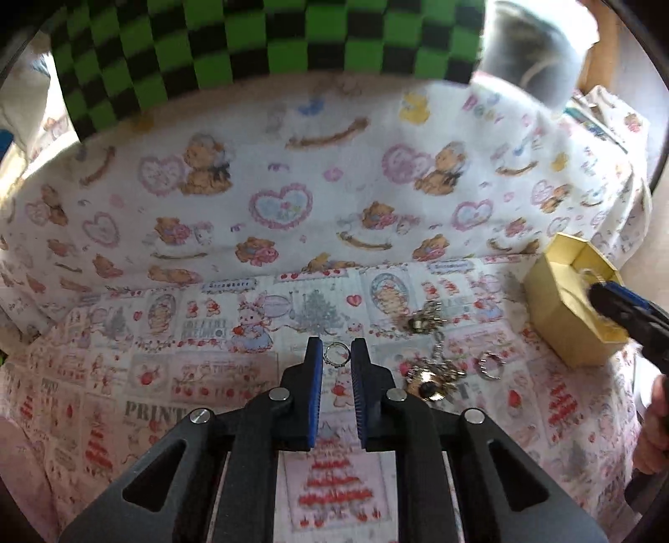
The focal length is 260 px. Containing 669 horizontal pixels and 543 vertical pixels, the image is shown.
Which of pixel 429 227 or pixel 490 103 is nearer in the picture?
pixel 490 103

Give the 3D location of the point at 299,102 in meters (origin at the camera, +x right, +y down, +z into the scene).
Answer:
(-0.015, -0.078, 0.093)

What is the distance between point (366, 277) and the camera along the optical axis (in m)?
0.19

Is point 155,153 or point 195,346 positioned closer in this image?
point 155,153

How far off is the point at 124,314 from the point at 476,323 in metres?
0.28

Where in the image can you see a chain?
(431, 368)

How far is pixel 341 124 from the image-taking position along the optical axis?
0.10 m

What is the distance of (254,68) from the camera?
0.206 feet

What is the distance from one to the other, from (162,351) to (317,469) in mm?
128

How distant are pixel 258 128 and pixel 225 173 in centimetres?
3.0

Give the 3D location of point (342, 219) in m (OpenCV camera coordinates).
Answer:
(0.006, -0.037, 0.157)

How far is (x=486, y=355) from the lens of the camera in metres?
0.15

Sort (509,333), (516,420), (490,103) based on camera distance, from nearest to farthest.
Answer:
(490,103), (516,420), (509,333)

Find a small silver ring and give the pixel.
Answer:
(335, 355)

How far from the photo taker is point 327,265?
0.19m

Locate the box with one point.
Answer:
(560,309)

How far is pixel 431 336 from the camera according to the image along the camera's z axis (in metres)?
0.16

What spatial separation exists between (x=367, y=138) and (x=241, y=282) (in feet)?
0.43

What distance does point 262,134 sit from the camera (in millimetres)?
103

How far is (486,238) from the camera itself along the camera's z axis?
0.611ft
